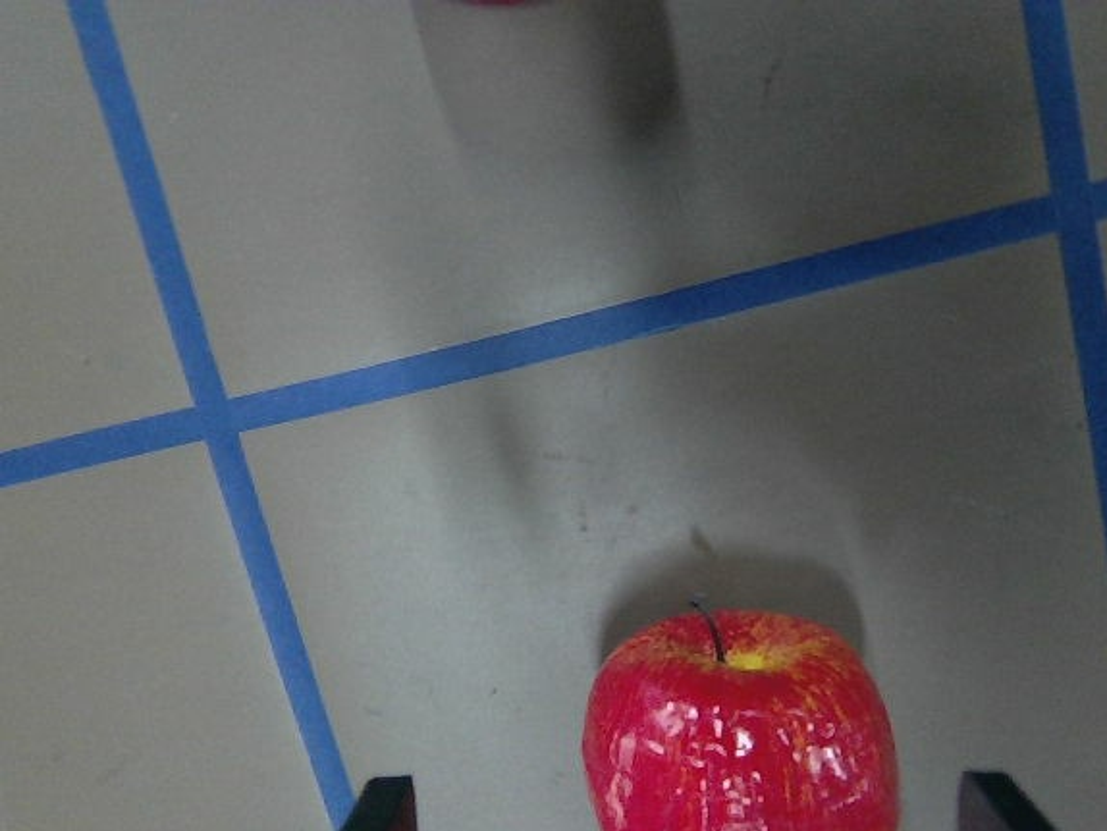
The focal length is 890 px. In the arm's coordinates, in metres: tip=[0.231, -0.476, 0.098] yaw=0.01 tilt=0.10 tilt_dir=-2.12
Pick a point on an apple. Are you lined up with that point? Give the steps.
Apple: pixel (739, 750)
Where the gripper would land: (686, 665)
Offset right in the image ~ 0.012 m
Offset up in the image ~ -0.013 m
Image right, in the arm's axes = (cos(yaw), sin(yaw)) = (cos(0.01), sin(0.01)) = (1.000, 0.010)
Image up, in the arm's axes = (-sin(yaw), cos(yaw)) = (-0.010, 1.000)
Move = offset right * image right + offset up * image up = 0.012 * (1.000, 0.010) + (-0.013) * (-0.010, 1.000) = (0.012, -0.013) m
Target = tip + move = (0.231, -0.476) + (0.012, -0.013) = (0.243, -0.489) m
Distance to move = sqrt(0.012**2 + (-0.013)**2) = 0.018 m
Lined up (within 0.02 m)? 0.018 < 0.02, so yes
